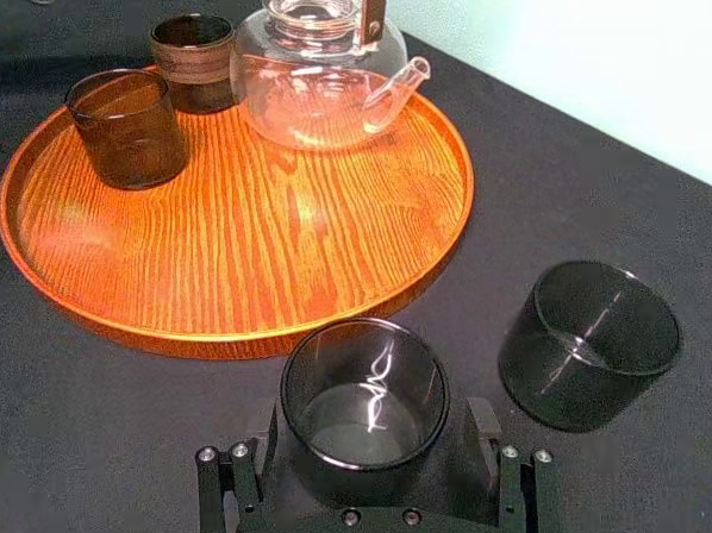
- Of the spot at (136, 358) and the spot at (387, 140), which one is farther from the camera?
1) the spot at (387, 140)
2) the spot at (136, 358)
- 1) the spot at (387, 140)
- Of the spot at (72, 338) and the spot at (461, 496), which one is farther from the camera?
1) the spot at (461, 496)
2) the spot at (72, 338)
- 2) the spot at (72, 338)
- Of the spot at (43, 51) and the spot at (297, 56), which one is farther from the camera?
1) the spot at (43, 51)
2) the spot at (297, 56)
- 1) the spot at (43, 51)
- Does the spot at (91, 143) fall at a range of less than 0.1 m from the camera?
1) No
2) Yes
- 1) No
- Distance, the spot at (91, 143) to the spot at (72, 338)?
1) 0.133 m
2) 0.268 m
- 1) 0.133 m
